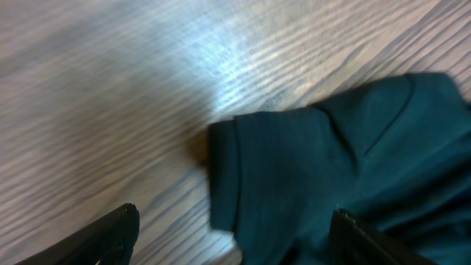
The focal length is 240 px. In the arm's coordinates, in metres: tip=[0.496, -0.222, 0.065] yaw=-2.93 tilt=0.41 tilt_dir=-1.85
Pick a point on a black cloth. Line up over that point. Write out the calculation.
Black cloth: pixel (363, 153)
Where the gripper would land: (218, 180)
Error right in the image ≈ 0.101 m
Error up in the image ≈ 0.014 m
Image right, in the arm's axes = (cos(yaw), sin(yaw)) = (cos(-2.93), sin(-2.93)) = (-0.978, -0.210)
Image up, in the arm's axes = (-sin(yaw), cos(yaw)) = (0.210, -0.978)
Move = error right × image right + error up × image up = 0.101 × (-0.978, -0.210) + 0.014 × (0.210, -0.978) = (-0.096, -0.035) m
Goal = tip + move = (0.496, -0.222) + (-0.096, -0.035) = (0.400, -0.257) m
Length of the move = √((-0.096)² + (-0.035)²) = 0.102 m
Already lined up (within 0.02 m)? 0.102 ≥ 0.02, so no
